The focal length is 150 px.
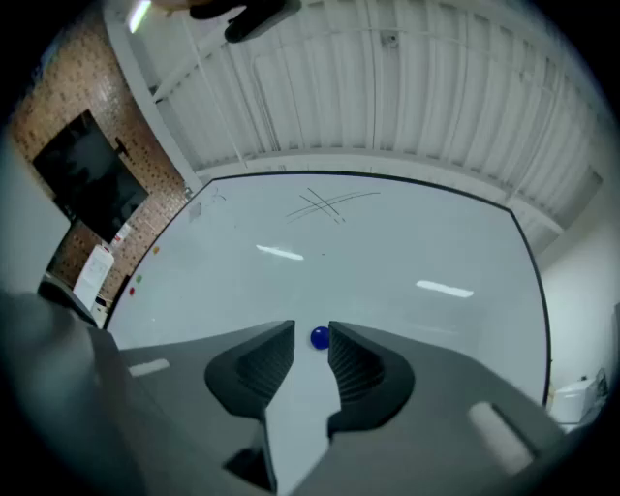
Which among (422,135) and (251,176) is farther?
(422,135)

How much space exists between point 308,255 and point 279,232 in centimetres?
9.1

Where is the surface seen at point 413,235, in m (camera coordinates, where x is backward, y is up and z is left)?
(-0.249, 0.020, -0.198)

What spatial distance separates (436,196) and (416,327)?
0.337 metres

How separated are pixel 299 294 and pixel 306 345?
7.5 centimetres

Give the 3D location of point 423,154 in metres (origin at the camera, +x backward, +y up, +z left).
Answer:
(-1.255, 1.042, -1.286)

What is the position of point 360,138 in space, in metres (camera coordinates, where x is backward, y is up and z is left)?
(-1.415, 1.247, -0.578)

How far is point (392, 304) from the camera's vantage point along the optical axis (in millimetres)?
187

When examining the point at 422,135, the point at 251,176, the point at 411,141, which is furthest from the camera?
the point at 411,141

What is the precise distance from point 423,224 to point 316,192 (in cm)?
27.1

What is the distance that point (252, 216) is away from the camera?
0.365 meters

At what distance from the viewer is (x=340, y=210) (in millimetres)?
321

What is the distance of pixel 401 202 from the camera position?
1.006ft

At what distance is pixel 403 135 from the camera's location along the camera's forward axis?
1213mm

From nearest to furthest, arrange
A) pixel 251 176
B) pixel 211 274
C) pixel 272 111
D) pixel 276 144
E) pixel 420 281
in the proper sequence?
pixel 420 281, pixel 211 274, pixel 251 176, pixel 272 111, pixel 276 144

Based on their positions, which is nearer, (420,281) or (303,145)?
(420,281)

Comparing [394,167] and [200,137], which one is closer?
[394,167]

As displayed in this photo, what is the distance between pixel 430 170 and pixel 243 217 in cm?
181.6

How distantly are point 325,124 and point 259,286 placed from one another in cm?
188.0

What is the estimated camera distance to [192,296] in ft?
0.813

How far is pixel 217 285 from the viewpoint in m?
0.256

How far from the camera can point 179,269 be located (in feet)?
0.987

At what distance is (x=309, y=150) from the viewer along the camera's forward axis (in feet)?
5.372
